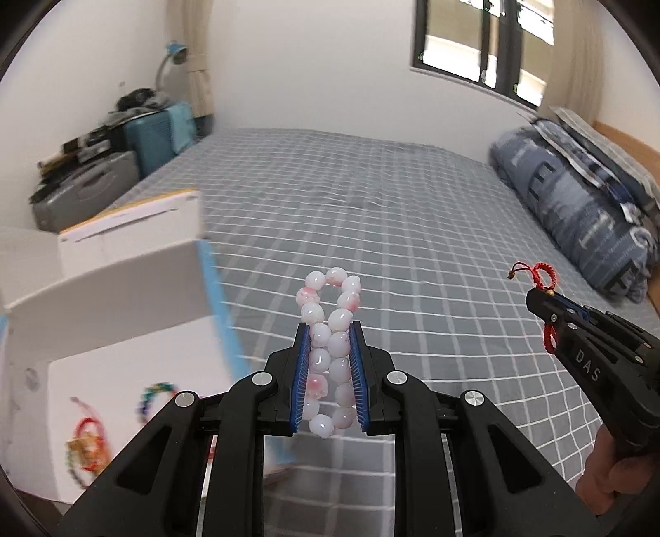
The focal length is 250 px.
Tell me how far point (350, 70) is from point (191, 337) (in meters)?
1.16

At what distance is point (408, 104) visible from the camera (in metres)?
0.92

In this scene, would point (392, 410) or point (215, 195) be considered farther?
point (215, 195)

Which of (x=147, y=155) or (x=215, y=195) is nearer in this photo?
(x=215, y=195)

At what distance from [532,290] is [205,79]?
1.40 meters

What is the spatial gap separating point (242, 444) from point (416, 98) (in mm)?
1248

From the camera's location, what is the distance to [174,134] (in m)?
0.86

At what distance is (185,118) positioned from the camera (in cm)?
87.8

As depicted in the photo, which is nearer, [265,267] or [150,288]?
[150,288]

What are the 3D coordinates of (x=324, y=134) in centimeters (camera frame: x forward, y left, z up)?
(102.9, 1.5, 61.5)

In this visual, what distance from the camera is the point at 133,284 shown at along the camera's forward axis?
22.3cm

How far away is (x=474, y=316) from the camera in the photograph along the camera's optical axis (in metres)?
0.35

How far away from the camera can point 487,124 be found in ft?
2.90

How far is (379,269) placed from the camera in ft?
1.40

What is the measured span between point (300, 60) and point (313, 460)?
4.300 ft

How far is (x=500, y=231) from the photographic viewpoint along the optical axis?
0.61 meters

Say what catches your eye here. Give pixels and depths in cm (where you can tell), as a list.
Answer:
- grey checked sheet (371,207): 62.8 cm
- red cord bracelet (89,442)
- rolled blue quilt (578,207)
- open white box (103,314)
- multicoloured bead bracelet (155,399)
- pink-and-white bead bracelet (330,314)

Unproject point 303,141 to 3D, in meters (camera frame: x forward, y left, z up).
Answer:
(0.969, 0.102, 0.545)
